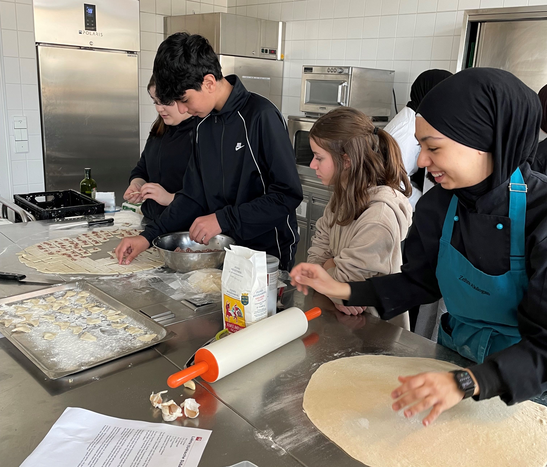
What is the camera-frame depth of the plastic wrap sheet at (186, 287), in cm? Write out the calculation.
Opposite edges: (150, 283), (221, 285)
Actual size parallel to the image plane ≈ 22.7 cm
Size in the image = √((221 - 150)² + (285 - 283)²) = 71 px
Focal length ≈ 500 px
Depth = focal length × actual size / size in the image = 500 × 22.7 / 71 = 159.9 cm
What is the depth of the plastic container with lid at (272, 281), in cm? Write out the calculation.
Opposite edges: (272, 255), (274, 314)
Actual size parallel to the image plane ≈ 15.6 cm
Size in the image = √((274 - 272)² + (314 - 255)²) = 59 px
Depth = focal length × actual size / size in the image = 500 × 15.6 / 59 = 132.2 cm
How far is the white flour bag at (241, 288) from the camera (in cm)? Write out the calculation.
Opposite edges: (234, 244), (233, 332)
Actual size parallel to the image plane ≈ 21.4 cm
Size in the image = √((234 - 233)² + (332 - 244)²) = 88 px
Depth = focal length × actual size / size in the image = 500 × 21.4 / 88 = 121.6 cm
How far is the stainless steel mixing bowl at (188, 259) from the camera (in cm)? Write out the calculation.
Opposite edges: (154, 247), (234, 241)
Actual size parallel to the image plane ≈ 27.3 cm
Size in the image = √((234 - 154)² + (247 - 241)²) = 80 px
Depth = focal length × actual size / size in the image = 500 × 27.3 / 80 = 170.6 cm
